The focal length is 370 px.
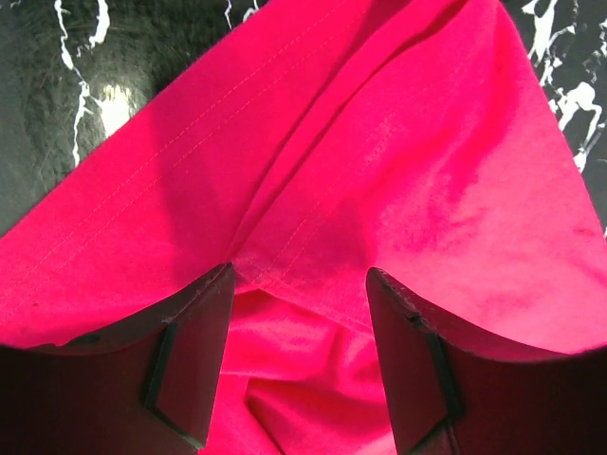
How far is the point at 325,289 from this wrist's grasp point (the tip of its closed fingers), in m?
0.02

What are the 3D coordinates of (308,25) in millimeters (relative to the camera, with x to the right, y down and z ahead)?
(1, -67, 119)

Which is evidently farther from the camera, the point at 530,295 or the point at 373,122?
the point at 530,295

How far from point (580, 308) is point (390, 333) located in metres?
0.16

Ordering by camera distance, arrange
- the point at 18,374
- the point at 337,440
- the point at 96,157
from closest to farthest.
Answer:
the point at 18,374, the point at 96,157, the point at 337,440

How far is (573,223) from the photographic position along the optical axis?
0.586 feet

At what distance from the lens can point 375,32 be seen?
12.3 cm

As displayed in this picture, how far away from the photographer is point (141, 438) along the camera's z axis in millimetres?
71

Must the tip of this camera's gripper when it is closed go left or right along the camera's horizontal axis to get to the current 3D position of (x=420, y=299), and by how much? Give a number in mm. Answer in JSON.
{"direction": "right", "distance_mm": 36}

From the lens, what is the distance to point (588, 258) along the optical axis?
0.628 feet

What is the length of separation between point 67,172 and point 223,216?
55 millimetres

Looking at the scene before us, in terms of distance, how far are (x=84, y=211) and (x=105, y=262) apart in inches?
0.84

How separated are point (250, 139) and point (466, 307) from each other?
5.31 inches

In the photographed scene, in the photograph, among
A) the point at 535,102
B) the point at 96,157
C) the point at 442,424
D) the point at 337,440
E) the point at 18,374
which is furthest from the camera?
the point at 337,440

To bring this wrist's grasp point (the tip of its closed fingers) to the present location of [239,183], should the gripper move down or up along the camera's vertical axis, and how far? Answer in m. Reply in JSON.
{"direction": "up", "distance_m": 0.037}

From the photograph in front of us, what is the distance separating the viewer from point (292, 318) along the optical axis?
16.7cm

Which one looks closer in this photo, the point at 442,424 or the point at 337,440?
the point at 442,424

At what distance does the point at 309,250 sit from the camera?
0.498 ft

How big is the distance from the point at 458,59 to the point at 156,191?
118mm

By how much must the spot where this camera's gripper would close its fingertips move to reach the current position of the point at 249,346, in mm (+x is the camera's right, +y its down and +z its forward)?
(-23, 34, 20)

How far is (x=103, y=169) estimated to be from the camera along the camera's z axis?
0.13 meters

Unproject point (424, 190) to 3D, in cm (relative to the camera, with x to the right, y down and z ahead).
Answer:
(4.9, -1.7, 15.1)

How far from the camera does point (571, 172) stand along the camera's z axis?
0.548ft

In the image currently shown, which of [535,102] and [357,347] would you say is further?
[357,347]

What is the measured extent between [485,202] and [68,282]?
0.572 feet

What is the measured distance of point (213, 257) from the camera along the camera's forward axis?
0.15 metres

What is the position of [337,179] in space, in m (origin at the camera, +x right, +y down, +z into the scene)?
(0.012, -0.020, 0.142)
